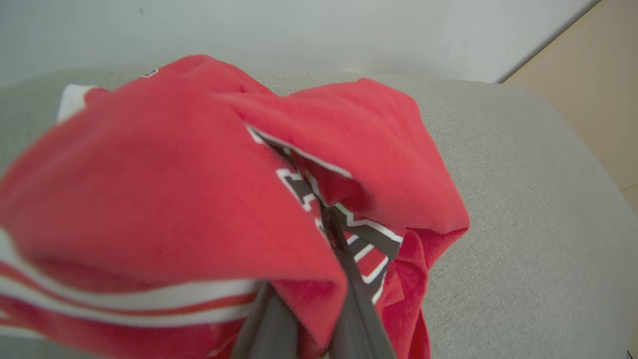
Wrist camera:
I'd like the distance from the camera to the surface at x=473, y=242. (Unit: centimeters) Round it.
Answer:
19 cm
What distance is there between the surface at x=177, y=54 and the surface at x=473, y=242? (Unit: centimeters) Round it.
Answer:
49 cm
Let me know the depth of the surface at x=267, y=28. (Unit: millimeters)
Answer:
404 mm
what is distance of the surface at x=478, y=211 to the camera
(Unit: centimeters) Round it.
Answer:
21 cm
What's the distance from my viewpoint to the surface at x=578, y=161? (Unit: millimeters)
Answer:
330 mm
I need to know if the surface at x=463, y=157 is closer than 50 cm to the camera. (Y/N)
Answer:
Y
